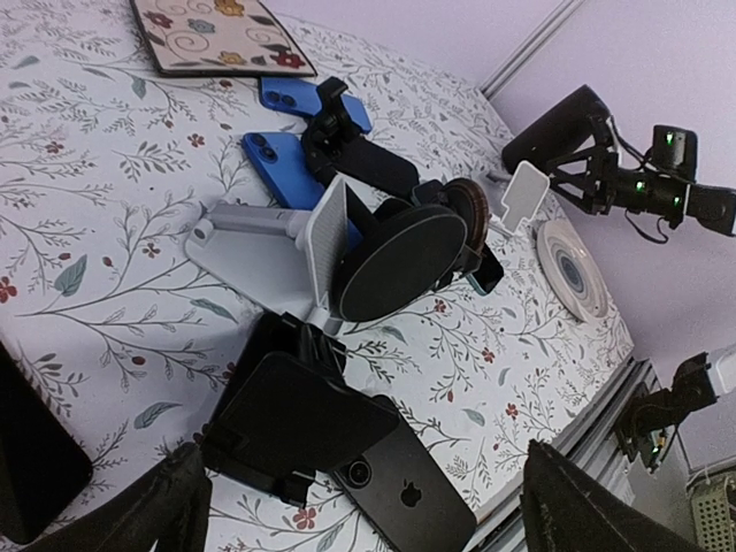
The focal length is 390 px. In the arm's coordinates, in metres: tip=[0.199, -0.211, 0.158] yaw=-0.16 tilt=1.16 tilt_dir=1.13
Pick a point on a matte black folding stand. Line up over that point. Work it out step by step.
Matte black folding stand: pixel (288, 420)
Spot straight below the gripper: (226, 486)
Gap right in the image ≈ 0.009 m
Gap up in the image ≈ 0.031 m
Image right, in the arm's axes = (cos(yaw), sin(yaw)) = (cos(-0.16), sin(-0.16)) = (0.987, -0.159)
Image up, in the arm's axes = (-sin(yaw), cos(yaw)) = (0.159, 0.987)
Move = gap right * image right + gap up * image up = 0.009 * (0.987, -0.159) + 0.031 * (0.159, 0.987) = (0.014, 0.029) m
New position = tip + move = (0.199, -0.211) + (0.014, 0.029) = (0.213, -0.182) m
Length of the move = sqrt(0.014^2 + 0.029^2) = 0.032 m
Lined up before moving (within 0.02 m)? 0.032 >= 0.02, so no
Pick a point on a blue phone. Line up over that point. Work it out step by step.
Blue phone: pixel (274, 154)
Spot straight below the gripper: (226, 486)
Gap right in the image ≈ -0.013 m (measured parallel to the ground, though from here the point appears right of the landing spot)
Gap up in the image ≈ 0.269 m
Image right, in the arm's axes = (cos(yaw), sin(yaw)) = (cos(-0.16), sin(-0.16)) = (0.987, -0.159)
Image up, in the arm's axes = (-sin(yaw), cos(yaw)) = (0.159, 0.987)
Move = gap right * image right + gap up * image up = -0.013 * (0.987, -0.159) + 0.269 * (0.159, 0.987) = (0.030, 0.268) m
New position = tip + move = (0.199, -0.211) + (0.030, 0.268) = (0.229, 0.057) m
Length of the move = sqrt(0.030^2 + 0.268^2) = 0.270 m
Lined up before moving (within 0.02 m)? 0.270 >= 0.02, so no
